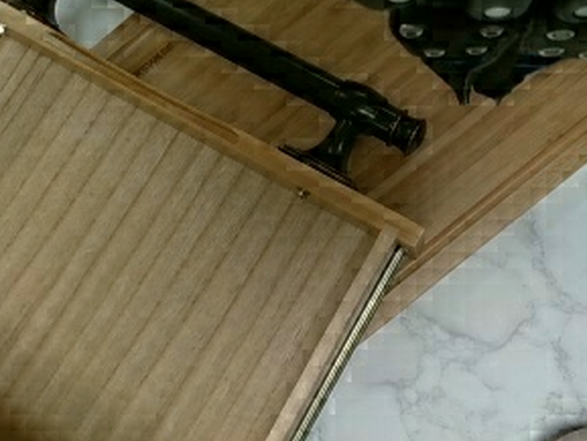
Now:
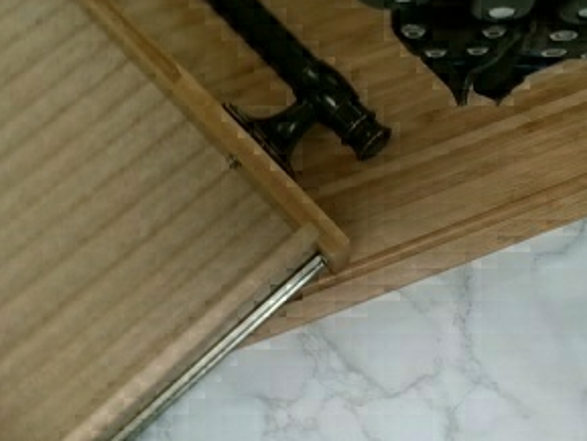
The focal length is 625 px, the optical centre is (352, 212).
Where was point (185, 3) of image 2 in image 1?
[209, 64]
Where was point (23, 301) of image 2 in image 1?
[164, 365]
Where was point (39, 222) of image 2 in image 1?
[153, 295]
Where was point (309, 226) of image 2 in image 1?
[387, 227]
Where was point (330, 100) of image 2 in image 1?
[364, 112]
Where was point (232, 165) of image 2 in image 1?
[302, 196]
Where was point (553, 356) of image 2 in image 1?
out of view
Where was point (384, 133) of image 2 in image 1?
[421, 125]
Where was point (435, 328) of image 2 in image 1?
[518, 276]
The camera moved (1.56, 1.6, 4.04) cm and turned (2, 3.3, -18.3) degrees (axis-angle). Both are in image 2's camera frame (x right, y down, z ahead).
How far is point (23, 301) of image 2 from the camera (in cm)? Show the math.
Same point in image 1: (164, 365)
Lens distortion: small
Without the rotation = (164, 365) rotated by (-2, -3.3, 18.3) degrees = (79, 317)
Shift in x = 79 − 23 = 56 px
Pixels from centre = 79 − 352 = -273 px
Depth = (focal length × move right − pixels from centre × move ahead) / shift = (625 × 1.56 − (-273) × 4.04) / 56 = (975 − (-1102.92)) / 56 = 2077.92 / 56 = 37.1 cm
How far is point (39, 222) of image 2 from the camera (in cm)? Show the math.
Same point in image 1: (153, 295)
Lens distortion: small
Without the rotation = (153, 295) rotated by (-2, -3.3, 18.3) degrees = (92, 245)
Shift in x = 92 − 39 = 53 px
Pixels from centre = 92 − 352 = -260 px
Depth = (focal length × move right − pixels from centre × move ahead) / shift = (625 × 1.56 − (-260) × 4.04) / 53 = (975 − (-1050.4)) / 53 = 2025.4 / 53 = 38.2 cm
